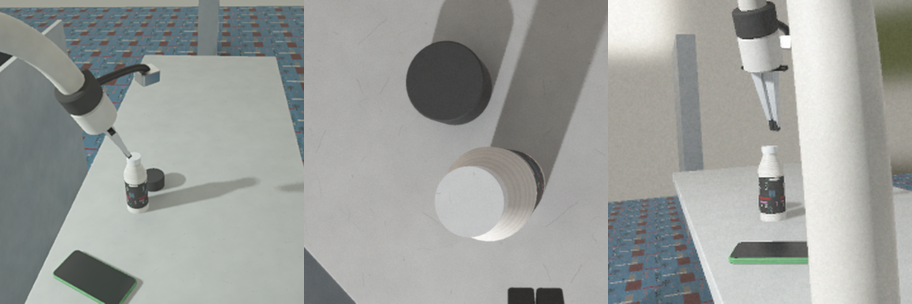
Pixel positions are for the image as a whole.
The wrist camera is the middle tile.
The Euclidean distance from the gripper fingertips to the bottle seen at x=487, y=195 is 2.0 in.
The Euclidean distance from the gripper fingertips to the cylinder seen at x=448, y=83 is 7.4 in.
